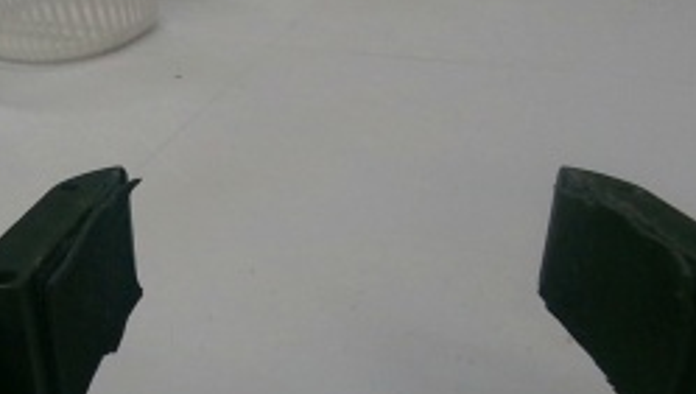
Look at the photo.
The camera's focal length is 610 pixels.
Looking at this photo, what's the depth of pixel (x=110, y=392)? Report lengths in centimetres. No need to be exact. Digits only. 16
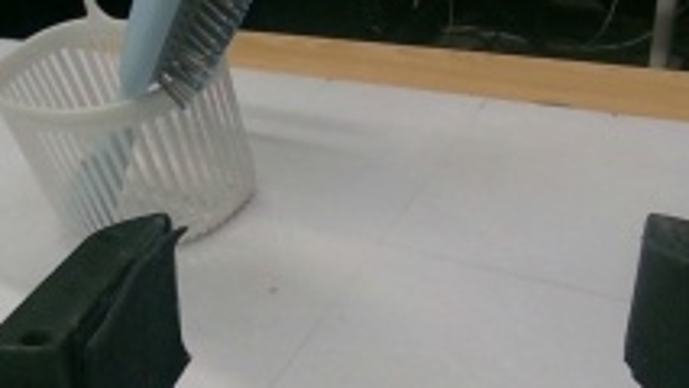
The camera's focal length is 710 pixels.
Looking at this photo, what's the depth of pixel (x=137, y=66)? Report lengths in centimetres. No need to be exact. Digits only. 30
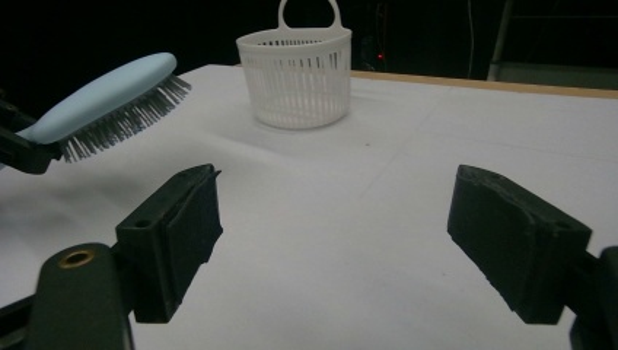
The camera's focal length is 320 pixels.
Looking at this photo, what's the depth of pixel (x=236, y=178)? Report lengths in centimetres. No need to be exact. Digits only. 29
